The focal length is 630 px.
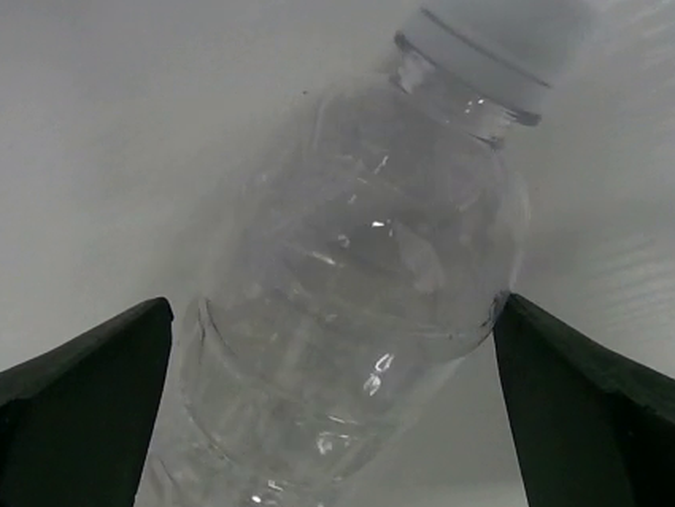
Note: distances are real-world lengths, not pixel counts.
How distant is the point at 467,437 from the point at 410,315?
0.055 m

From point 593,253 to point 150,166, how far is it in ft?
0.430

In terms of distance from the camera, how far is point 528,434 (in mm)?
122

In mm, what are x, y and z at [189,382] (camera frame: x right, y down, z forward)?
(-48, 42, 207)

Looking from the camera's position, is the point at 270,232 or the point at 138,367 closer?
the point at 138,367

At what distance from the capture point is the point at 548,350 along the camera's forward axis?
10.7cm

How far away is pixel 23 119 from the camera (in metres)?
0.198

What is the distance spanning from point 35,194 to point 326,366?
0.370 ft

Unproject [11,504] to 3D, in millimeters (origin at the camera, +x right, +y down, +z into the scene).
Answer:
(-42, 32, 83)

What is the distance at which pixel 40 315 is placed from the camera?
0.231 meters

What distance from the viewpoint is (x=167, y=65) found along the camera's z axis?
6.98 inches

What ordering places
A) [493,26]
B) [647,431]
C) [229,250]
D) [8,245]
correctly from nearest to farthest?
[647,431] → [493,26] → [229,250] → [8,245]

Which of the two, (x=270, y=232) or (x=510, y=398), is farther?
(x=270, y=232)

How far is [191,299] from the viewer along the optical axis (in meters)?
0.206

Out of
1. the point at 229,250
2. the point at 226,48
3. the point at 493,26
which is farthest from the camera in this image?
the point at 229,250

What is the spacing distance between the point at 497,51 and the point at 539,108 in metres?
0.018

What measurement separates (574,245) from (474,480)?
0.293ft

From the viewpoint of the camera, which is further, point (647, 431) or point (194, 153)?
point (194, 153)

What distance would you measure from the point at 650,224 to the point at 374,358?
0.082m

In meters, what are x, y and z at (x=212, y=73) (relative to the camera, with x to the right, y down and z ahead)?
(-0.035, -0.050, 0.175)

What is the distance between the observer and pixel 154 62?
178 millimetres

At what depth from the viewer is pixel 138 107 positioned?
185 millimetres

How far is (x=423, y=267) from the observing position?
169 mm
